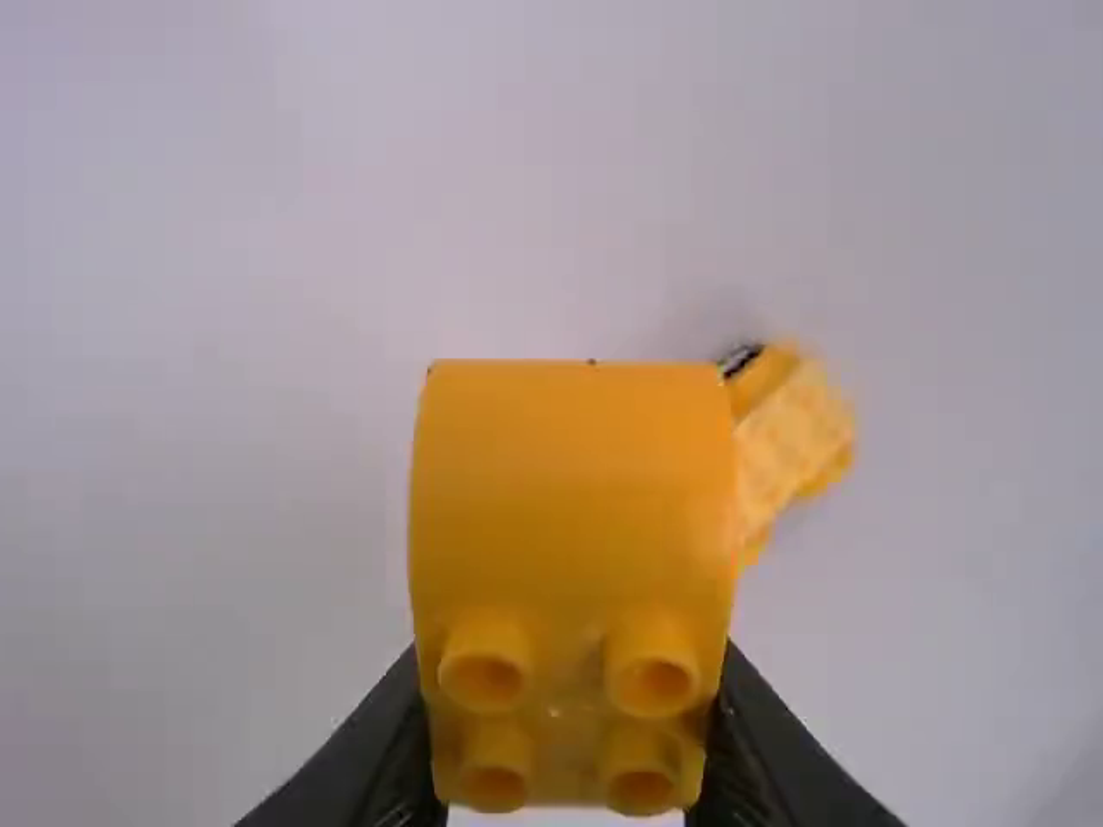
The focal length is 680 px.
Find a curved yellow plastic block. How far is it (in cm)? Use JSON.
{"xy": [573, 486], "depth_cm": 6.8}
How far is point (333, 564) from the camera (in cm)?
23.7
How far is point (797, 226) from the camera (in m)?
0.29
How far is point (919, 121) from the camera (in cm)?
31.1
